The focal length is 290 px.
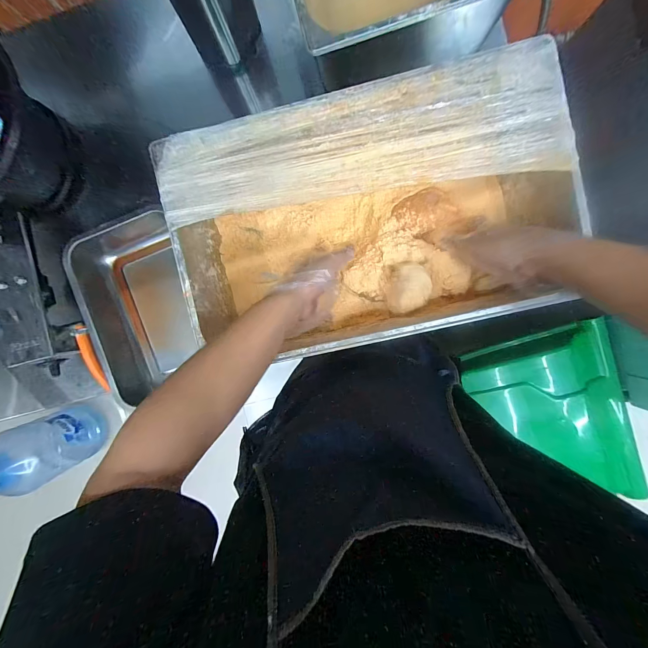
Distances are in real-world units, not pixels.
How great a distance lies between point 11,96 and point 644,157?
0.998 m

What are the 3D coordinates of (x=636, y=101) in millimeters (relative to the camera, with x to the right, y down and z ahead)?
(513, -366, 475)

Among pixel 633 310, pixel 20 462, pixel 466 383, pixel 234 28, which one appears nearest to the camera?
pixel 633 310

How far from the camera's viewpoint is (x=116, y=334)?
505mm

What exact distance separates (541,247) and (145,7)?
901 mm

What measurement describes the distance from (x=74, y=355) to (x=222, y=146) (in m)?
0.463

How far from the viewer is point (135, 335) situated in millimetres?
529

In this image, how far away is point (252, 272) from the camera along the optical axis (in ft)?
1.687

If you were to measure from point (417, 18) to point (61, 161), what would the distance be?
592 mm

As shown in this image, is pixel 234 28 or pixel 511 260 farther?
pixel 234 28

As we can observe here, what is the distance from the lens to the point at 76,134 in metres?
0.539

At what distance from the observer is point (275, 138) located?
0.369m

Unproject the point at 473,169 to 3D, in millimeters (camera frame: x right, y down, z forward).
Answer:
(187, -194, 361)

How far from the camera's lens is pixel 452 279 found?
18.07 inches

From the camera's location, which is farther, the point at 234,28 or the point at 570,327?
the point at 570,327

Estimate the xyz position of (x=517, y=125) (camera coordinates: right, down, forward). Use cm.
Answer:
(23.7, -24.3, 35.3)

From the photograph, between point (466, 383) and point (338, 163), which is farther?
point (466, 383)

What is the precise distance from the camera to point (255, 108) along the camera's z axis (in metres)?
0.596

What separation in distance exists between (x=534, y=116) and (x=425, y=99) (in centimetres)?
13.2

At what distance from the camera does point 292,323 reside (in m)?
0.371

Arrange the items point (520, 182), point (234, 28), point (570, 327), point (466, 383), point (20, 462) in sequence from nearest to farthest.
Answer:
point (520, 182) → point (234, 28) → point (570, 327) → point (466, 383) → point (20, 462)

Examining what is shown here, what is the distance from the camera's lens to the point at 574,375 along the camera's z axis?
597 millimetres

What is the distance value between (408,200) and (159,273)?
1.539ft
